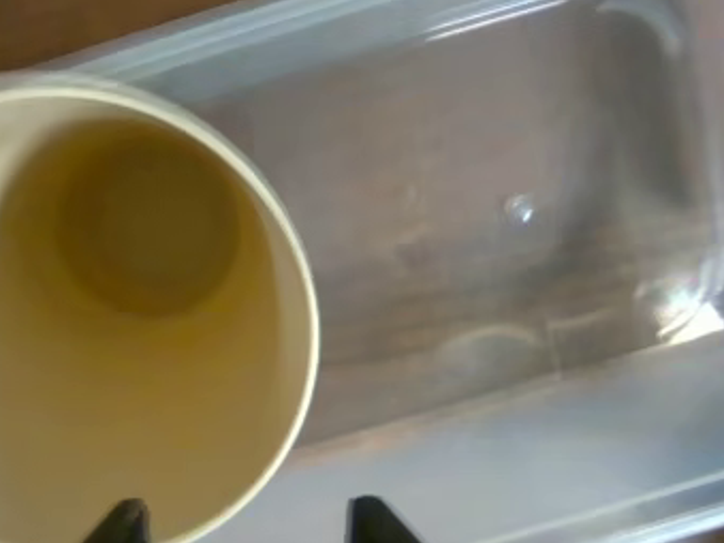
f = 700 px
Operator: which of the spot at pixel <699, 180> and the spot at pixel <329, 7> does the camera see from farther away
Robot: the spot at pixel <699, 180>
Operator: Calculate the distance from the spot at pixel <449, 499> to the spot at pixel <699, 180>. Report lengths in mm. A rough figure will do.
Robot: about 175 mm
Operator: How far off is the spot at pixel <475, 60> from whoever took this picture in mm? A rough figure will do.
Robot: about 295 mm
